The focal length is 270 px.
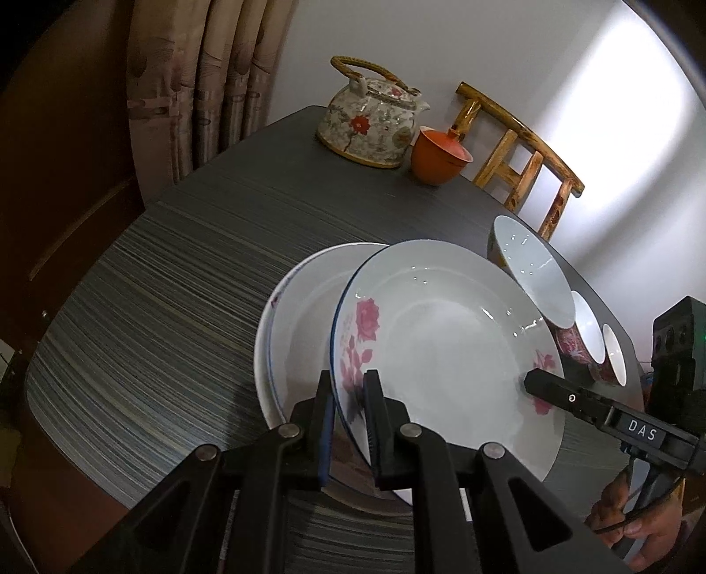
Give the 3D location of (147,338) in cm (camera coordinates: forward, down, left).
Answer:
(14.0, 2.2, 13.0)

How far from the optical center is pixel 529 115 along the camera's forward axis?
1.370ft

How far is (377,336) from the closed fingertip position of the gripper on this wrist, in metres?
0.03

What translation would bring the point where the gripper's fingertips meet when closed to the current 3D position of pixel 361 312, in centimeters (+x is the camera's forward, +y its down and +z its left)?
(0.6, -3.1, -0.7)

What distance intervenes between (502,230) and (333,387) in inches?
11.22

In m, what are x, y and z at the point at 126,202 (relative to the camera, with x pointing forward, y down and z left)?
(0.567, -0.307, 0.666)

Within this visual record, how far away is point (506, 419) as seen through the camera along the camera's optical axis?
145 mm

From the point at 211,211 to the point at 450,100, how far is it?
0.61m

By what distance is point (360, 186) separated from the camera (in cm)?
29.7

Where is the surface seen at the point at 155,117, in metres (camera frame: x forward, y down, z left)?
(0.386, -0.426, 0.439)

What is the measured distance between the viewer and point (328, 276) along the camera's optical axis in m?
0.17

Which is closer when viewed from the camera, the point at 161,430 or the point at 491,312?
the point at 161,430

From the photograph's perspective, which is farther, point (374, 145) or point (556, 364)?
point (374, 145)

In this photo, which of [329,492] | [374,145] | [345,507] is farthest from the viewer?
[374,145]

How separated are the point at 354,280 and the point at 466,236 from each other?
26.1 centimetres

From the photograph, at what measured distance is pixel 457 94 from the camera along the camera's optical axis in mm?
455

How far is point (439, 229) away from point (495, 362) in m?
0.20

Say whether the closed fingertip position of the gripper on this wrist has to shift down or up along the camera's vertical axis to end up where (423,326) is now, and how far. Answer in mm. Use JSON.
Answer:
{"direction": "up", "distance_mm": 22}

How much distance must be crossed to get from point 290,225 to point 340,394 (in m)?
0.17

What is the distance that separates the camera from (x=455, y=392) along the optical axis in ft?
0.48

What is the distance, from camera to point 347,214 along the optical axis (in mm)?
262

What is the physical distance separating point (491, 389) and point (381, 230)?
0.601 ft

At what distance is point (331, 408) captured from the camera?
90 mm

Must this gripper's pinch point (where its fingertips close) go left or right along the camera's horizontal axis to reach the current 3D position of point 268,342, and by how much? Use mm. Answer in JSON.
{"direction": "left", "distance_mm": 40}

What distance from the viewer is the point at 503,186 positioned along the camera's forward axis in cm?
55.3

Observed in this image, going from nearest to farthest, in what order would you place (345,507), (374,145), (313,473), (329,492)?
(313,473)
(329,492)
(345,507)
(374,145)
